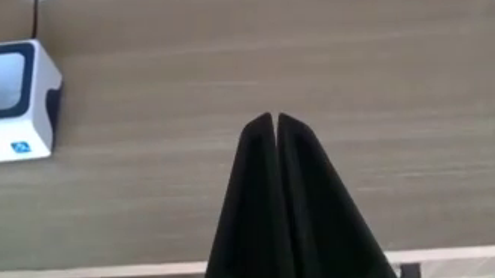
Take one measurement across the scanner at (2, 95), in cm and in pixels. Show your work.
Actual size ≈ 12.2 cm
Opposite edges: (2, 44), (2, 161)
Apparent size = 161 − 44 = 117 px
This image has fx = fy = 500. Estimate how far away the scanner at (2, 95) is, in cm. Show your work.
Depth = focal length × actual size / apparent size = 500 × 12.2 / 117 = 52.1 cm
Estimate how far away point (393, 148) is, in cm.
48.7
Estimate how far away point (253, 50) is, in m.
0.571
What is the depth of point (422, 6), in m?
0.583
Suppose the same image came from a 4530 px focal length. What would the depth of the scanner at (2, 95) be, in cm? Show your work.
Depth = focal length × actual size / apparent size = 4530 × 12.2 / 117 = 472.4 cm
